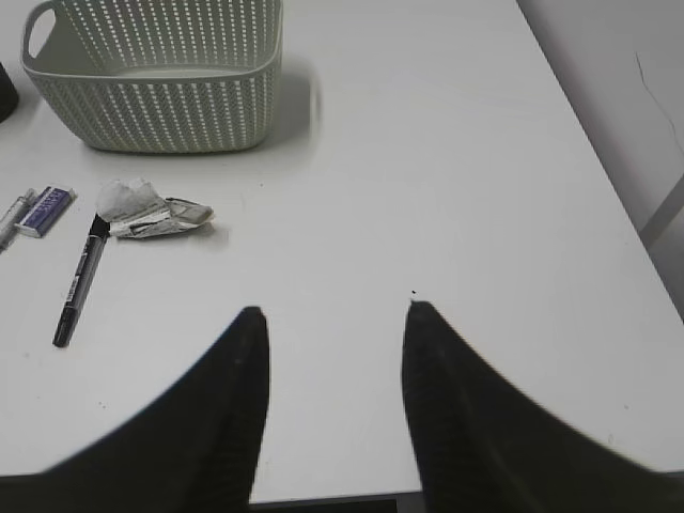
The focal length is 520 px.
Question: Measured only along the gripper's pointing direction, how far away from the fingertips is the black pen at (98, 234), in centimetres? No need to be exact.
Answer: 27

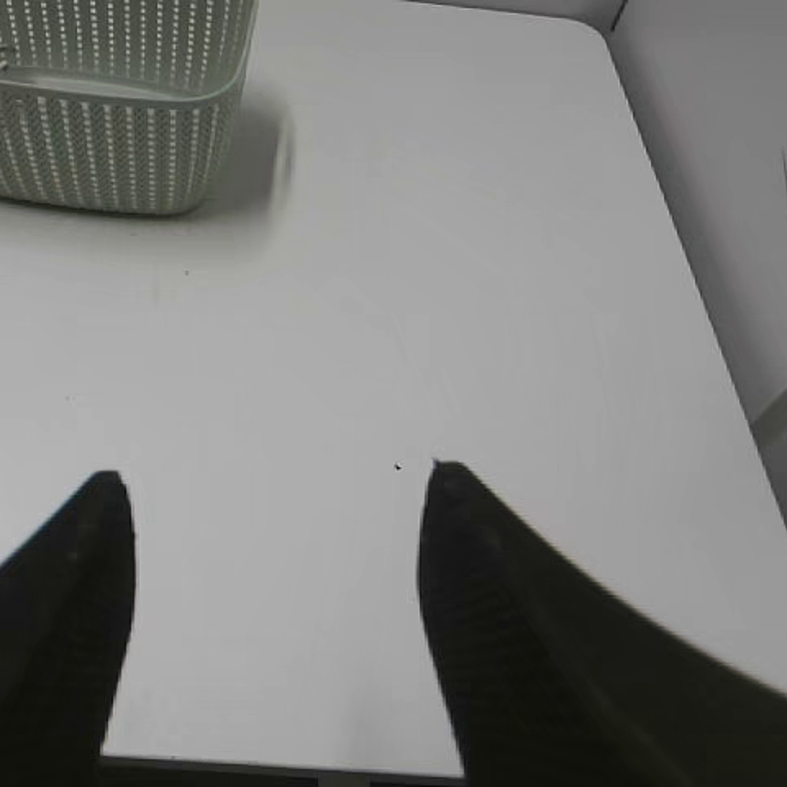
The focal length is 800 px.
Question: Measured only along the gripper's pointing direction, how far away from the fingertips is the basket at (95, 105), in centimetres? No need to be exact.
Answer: 32

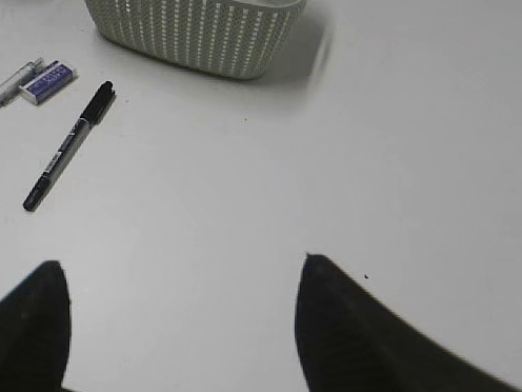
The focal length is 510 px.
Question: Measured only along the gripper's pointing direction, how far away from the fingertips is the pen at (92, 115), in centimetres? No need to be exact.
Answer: 31

